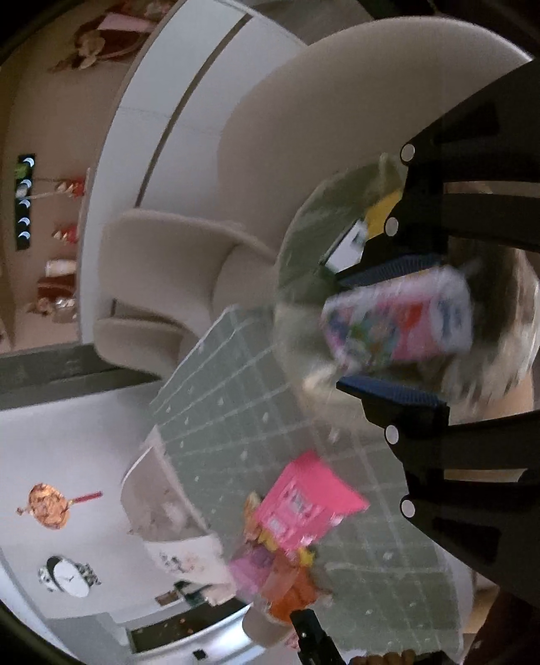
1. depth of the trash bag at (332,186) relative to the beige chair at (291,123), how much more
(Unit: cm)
Approximately 5 cm
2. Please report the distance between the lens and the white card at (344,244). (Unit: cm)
Approximately 23 cm
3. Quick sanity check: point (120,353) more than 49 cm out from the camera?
Yes
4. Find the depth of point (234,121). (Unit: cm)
Approximately 16 cm
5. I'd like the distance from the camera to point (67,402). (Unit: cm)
Approximately 153 cm
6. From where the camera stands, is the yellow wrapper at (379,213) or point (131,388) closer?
The yellow wrapper at (379,213)
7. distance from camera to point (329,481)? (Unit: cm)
Approximately 26 cm
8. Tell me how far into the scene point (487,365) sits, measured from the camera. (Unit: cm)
Approximately 11 cm
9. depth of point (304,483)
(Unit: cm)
Approximately 25 cm
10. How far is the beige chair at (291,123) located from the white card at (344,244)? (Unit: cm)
Approximately 12 cm
